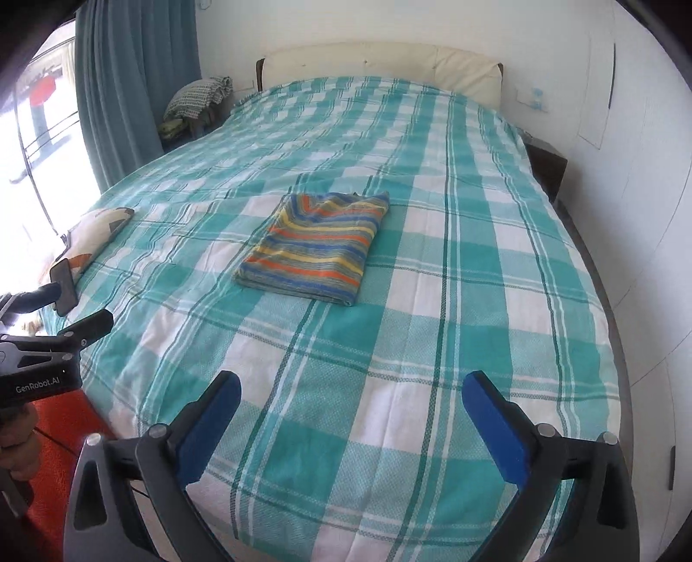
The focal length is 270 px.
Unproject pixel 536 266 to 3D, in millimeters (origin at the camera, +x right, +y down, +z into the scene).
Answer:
(315, -52, 367)

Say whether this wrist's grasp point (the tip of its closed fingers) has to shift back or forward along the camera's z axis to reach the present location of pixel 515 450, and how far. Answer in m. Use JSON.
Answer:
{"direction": "back", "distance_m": 0.070}

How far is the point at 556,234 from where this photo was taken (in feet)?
1.396

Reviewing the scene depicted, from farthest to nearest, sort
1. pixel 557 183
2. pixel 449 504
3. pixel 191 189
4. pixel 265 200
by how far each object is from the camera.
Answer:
1. pixel 557 183
2. pixel 191 189
3. pixel 265 200
4. pixel 449 504

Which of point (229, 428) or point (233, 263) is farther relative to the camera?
point (233, 263)

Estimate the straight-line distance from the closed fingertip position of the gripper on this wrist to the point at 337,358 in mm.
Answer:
169

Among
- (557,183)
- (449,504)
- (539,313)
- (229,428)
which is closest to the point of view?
(449,504)

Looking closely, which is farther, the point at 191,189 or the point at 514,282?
the point at 191,189

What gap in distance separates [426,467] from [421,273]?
262mm

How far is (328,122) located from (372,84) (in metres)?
0.460

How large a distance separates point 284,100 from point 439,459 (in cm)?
180.1

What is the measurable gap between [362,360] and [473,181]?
0.541 meters

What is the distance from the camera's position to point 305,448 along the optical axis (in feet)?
0.752

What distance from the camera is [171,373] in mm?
280

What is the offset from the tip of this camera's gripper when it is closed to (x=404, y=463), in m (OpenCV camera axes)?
(0.051, 0.123, 0.087)

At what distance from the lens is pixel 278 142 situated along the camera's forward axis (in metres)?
0.899

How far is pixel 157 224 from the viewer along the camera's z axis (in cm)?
52.7

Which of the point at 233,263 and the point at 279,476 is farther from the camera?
the point at 233,263

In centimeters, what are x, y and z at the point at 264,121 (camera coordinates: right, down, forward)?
(-49.4, -101.5, 123.5)

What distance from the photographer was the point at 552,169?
3.577ft

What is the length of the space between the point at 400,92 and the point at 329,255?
1306mm

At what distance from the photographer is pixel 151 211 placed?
0.576 meters

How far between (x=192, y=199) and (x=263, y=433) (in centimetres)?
63.7

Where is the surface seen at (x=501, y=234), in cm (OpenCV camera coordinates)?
(27.8, -11.5, 42.5)

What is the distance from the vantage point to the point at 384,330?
320mm

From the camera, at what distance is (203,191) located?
0.626m

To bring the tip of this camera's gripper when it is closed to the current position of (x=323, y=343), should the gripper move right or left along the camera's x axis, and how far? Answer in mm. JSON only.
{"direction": "left", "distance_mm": 32}
